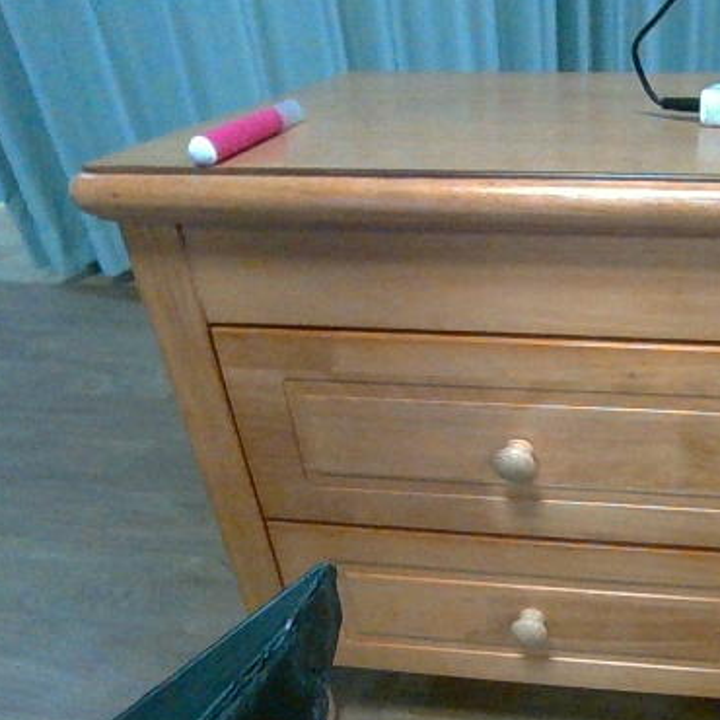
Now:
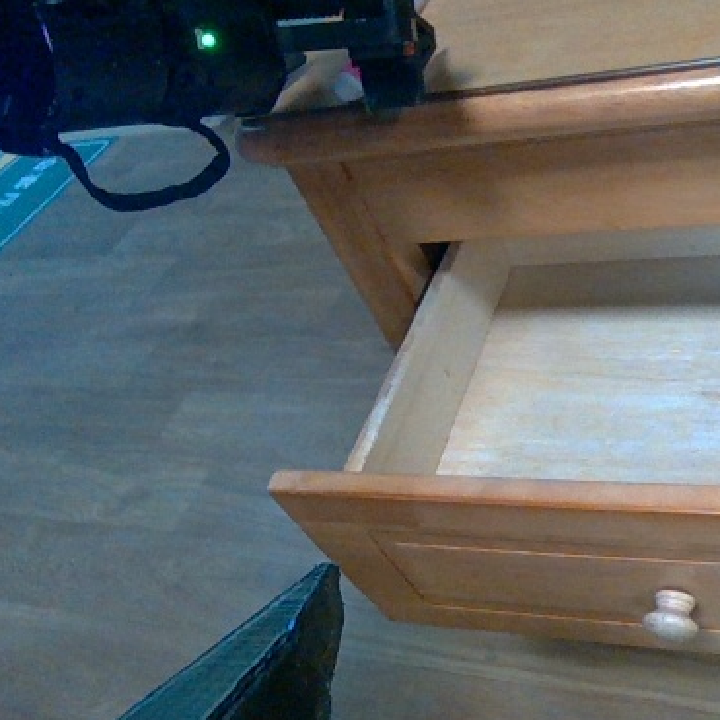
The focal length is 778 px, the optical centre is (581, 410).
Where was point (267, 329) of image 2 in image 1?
[53, 474]
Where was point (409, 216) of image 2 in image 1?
[237, 292]
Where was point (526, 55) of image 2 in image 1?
[377, 157]
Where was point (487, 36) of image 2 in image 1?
[345, 145]
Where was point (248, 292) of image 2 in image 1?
[41, 436]
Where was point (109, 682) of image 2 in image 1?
out of view
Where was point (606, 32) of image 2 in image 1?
[452, 152]
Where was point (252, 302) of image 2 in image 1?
[43, 446]
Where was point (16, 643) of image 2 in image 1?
out of view
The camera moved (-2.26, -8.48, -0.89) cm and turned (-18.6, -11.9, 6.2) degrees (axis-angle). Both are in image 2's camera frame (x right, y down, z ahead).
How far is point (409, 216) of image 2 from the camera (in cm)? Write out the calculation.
Match in image 1: (237, 292)
Lens distortion: small
Without the rotation = (237, 292) rotated by (18.6, 11.9, -6.2) degrees = (369, 61)
Disparity in y = 61 - 216 = -155 px
Pixels from centre = 61 - 410 = -349 px
Depth = (focal length × move down - pixels from centre × move ahead) / disparity = (778 × (-8.48) - (-349) × (-0.89)) / (-155) = (-6597.44 - 310.61) / (-155) = -6908.05 / (-155) = 44.6 cm
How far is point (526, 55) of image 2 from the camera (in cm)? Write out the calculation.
Match in image 1: (377, 157)
Lens distortion: small
Without the rotation = (377, 157) rotated by (18.6, 11.9, -6.2) degrees = (480, -130)
Disparity in y = -130 - 55 = -185 px
Pixels from centre = -130 - 410 = -540 px
Depth = (focal length × move down - pixels from centre × move ahead) / disparity = (778 × (-8.48) - (-540) × (-0.89)) / (-185) = (-6597.44 - 480.6) / (-185) = -7078.04 / (-185) = 38.3 cm
